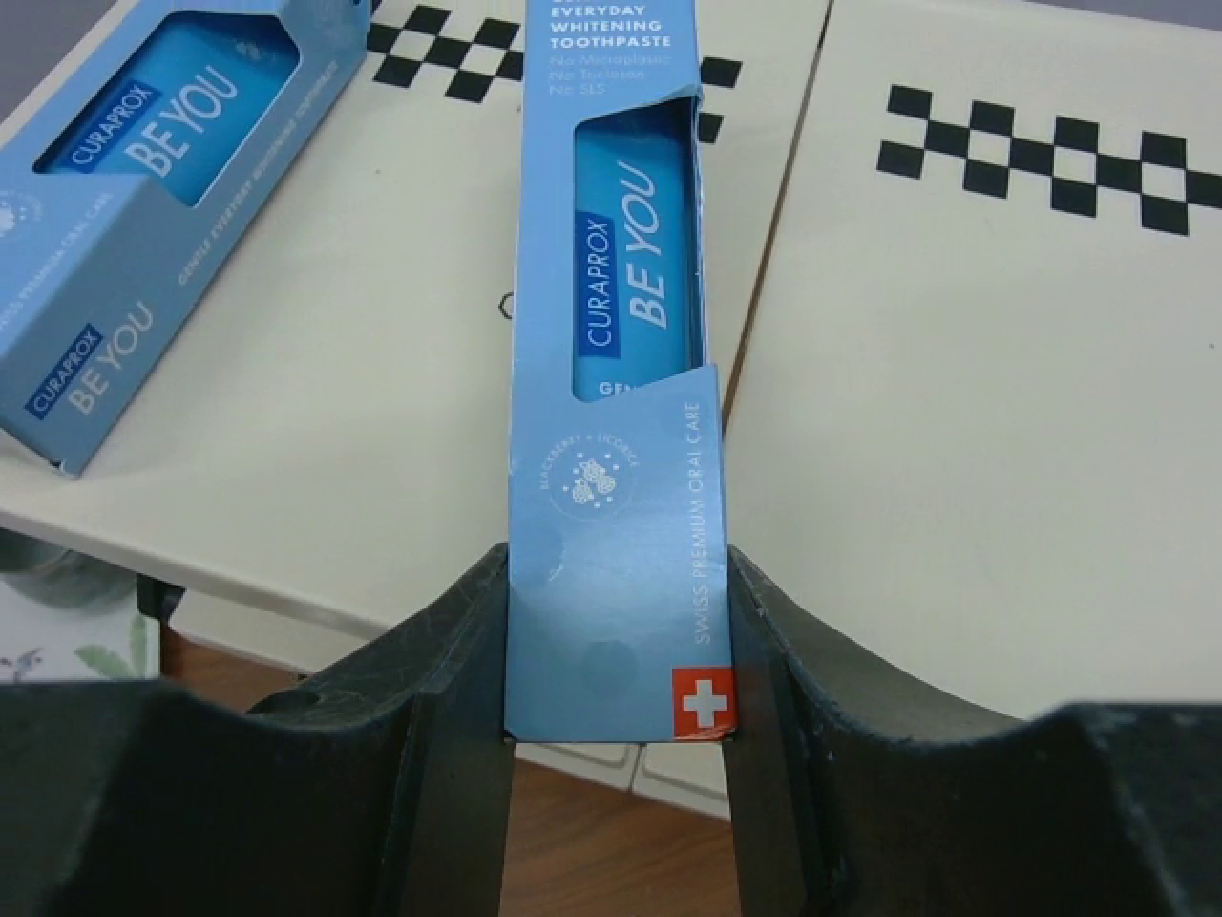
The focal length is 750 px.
- Estimate the blue toothpaste at pixel (634,268)'s real width, not how big it looks in the image. Answer in millimetres.
- 23 millimetres
- Looking at this photo, is the blue toothpaste at pixel (634,268) or the box at pixel (617,520) farther from where the picture was taken?
- the blue toothpaste
